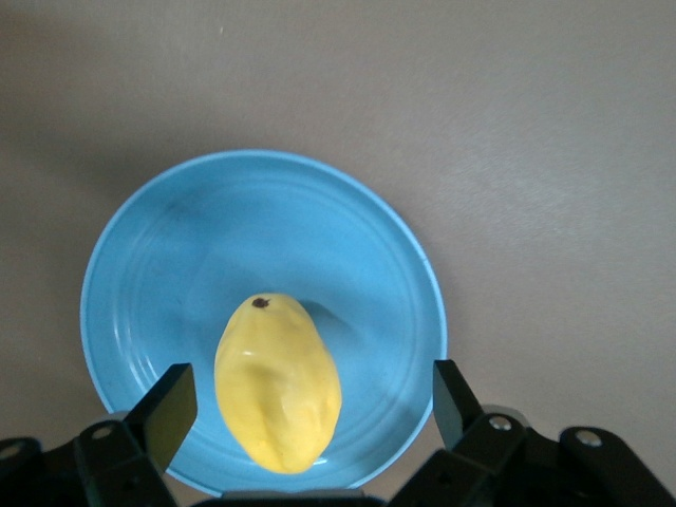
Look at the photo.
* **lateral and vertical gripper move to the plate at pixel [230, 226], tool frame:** left 4.8 centimeters; up 6.8 centimeters
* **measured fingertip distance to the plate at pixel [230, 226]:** 10.6 centimeters
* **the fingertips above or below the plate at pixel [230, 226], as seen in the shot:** below
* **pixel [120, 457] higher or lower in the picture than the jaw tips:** lower
